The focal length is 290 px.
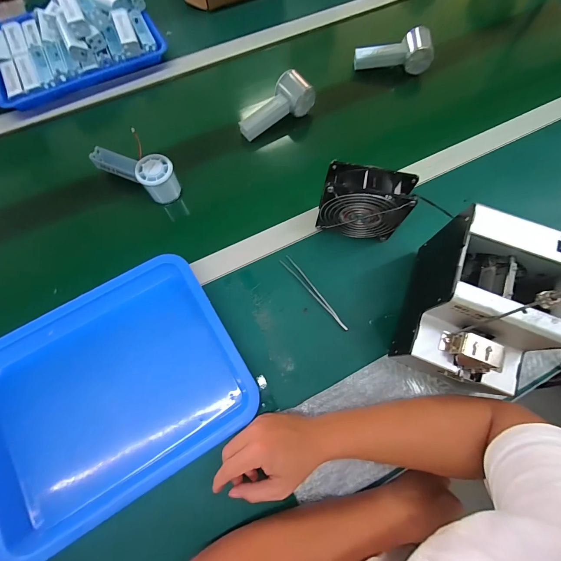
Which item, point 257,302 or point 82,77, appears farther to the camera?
point 82,77

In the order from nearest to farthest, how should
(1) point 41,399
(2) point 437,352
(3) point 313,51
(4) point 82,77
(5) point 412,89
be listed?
(2) point 437,352
(1) point 41,399
(4) point 82,77
(5) point 412,89
(3) point 313,51

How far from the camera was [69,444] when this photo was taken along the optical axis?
390 mm

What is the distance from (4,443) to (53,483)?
0.256ft

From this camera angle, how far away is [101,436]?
0.404 meters

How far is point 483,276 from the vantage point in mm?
356

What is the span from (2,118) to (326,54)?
108.7 cm

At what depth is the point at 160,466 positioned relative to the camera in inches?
14.38

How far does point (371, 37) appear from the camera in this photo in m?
1.072

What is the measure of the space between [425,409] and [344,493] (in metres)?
0.145

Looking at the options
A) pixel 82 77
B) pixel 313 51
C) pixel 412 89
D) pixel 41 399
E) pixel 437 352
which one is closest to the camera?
pixel 437 352

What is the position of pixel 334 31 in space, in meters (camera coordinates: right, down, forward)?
(0.200, -0.927, 1.090)

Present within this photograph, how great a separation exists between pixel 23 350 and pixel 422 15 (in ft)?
4.860

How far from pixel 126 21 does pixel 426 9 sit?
102.7 centimetres

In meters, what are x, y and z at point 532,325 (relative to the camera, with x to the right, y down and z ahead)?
(0.250, 0.045, 0.291)

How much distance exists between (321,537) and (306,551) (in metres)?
0.021

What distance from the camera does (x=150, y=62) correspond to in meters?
0.608

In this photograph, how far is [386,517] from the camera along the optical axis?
1.070 ft

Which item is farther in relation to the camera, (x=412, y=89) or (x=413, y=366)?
(x=412, y=89)

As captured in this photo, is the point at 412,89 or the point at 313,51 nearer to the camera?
the point at 412,89

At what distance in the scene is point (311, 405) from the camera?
0.392 metres

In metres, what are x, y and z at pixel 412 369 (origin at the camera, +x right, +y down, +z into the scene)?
(0.187, 0.126, 0.415)

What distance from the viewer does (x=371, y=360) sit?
41.8 cm
